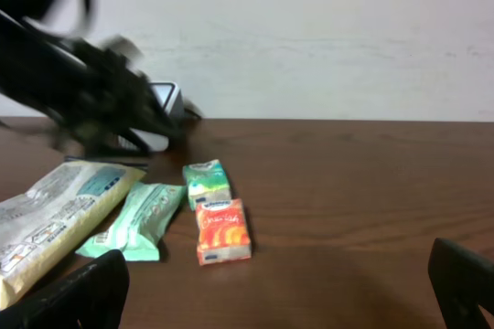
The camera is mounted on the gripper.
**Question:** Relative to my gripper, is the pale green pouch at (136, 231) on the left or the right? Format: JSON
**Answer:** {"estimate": "left"}

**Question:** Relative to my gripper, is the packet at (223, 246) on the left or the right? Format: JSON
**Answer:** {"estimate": "left"}

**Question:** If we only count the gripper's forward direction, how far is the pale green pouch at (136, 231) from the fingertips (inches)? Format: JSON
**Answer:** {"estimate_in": 6.5}

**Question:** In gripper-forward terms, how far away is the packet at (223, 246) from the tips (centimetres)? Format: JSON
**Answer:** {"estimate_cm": 15.6}

